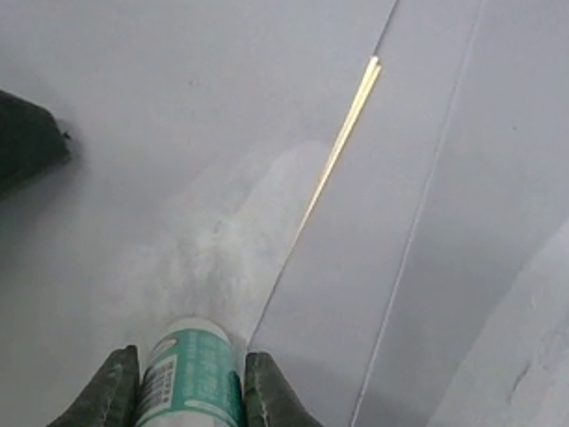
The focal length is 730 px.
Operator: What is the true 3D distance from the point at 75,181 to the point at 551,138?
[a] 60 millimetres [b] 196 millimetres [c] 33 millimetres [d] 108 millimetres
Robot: d
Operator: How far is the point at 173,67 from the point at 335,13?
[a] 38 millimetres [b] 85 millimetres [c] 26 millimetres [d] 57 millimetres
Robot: a
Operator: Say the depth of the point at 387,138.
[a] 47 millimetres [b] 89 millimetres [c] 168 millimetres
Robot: c
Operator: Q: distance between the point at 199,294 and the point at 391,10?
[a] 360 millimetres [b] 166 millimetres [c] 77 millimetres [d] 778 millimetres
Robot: c
